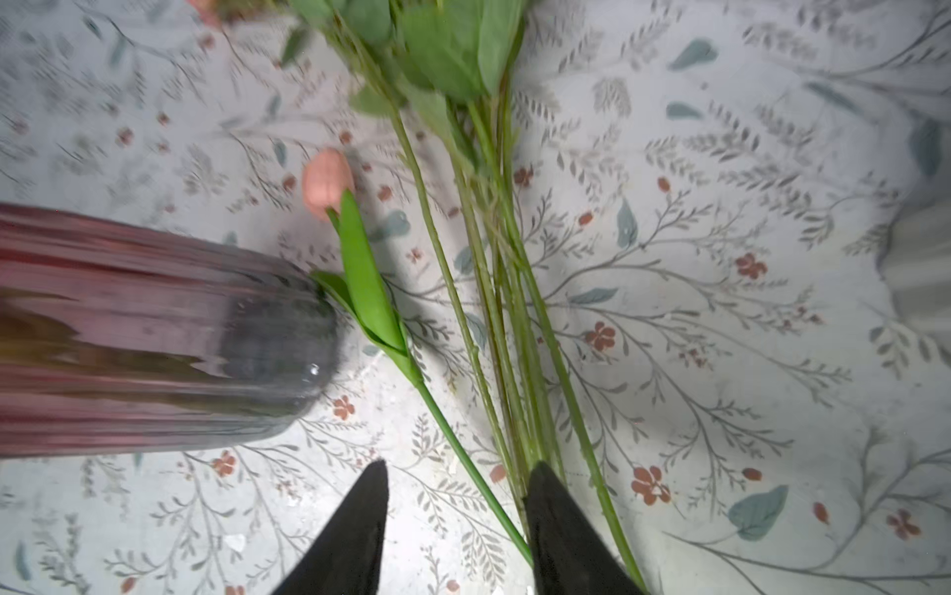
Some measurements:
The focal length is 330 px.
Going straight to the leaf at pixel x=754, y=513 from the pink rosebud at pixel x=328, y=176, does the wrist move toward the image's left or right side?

right

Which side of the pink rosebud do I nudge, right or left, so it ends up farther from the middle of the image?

right

